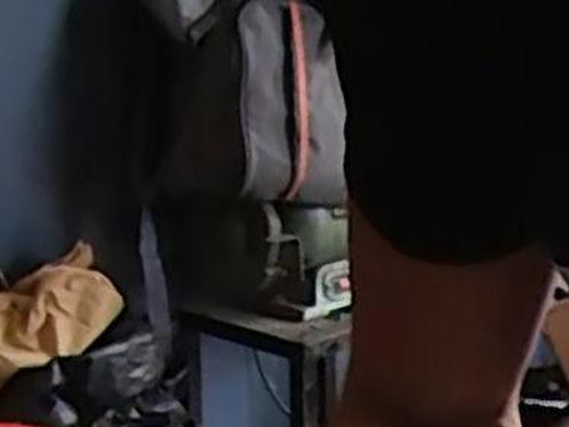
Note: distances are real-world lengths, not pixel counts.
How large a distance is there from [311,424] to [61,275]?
35.4cm

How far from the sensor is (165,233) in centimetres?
131.6

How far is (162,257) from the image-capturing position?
1.306 metres

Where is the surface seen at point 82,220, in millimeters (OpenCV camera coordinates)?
(-256, 8, 1295)

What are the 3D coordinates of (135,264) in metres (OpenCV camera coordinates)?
(-0.191, 0.065, 1.314)

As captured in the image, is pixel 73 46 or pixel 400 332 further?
pixel 73 46

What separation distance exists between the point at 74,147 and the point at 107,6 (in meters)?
0.181

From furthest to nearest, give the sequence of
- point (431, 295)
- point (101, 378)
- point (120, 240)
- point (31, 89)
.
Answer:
1. point (31, 89)
2. point (120, 240)
3. point (101, 378)
4. point (431, 295)

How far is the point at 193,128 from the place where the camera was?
1.321m

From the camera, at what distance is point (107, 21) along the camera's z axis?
130.1 cm

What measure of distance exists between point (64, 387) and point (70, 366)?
0.026 m

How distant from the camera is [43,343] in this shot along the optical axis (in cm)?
121.6

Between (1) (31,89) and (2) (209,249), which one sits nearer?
(2) (209,249)

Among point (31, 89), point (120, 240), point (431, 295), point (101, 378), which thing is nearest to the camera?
point (431, 295)

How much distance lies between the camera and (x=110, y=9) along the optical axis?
1.300m

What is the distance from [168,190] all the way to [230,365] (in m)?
0.321

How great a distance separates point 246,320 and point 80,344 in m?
0.224

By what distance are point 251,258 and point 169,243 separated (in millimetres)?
107

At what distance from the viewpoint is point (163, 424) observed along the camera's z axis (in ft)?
4.151

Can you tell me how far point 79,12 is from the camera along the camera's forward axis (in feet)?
4.235

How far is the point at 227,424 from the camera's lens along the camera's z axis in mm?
1534

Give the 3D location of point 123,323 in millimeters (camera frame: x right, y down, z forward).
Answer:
(-202, 139, 1288)
